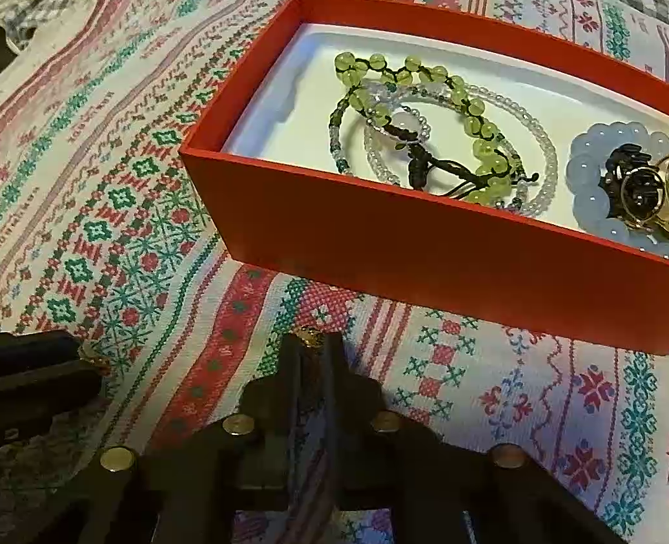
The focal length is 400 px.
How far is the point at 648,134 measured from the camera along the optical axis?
0.348 feet

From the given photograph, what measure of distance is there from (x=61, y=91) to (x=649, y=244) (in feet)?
1.081

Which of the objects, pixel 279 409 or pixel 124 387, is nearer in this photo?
pixel 279 409

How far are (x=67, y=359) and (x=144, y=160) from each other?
0.095 m

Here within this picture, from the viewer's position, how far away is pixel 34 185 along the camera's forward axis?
0.157 meters

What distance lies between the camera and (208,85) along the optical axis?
7.00 inches

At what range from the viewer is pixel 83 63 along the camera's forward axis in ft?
0.741

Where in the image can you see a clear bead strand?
[545, 150]

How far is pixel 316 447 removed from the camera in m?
0.105

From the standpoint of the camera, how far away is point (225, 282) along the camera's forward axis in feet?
0.424

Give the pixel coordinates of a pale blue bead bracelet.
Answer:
(590, 202)

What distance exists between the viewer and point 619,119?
4.68 inches

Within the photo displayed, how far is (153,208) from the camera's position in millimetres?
145

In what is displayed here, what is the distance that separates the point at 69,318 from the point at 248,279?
2.81 inches

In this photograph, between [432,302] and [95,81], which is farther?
[95,81]

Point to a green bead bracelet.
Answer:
(423, 111)

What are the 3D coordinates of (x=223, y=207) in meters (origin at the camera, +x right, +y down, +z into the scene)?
(-0.031, -0.018, 0.108)

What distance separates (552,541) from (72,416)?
13.7 cm

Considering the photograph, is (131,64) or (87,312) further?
(131,64)

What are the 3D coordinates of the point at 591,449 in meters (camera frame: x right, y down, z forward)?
(0.087, 0.061, 0.103)

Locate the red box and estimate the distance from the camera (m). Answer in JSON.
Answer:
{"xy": [456, 261], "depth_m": 0.099}
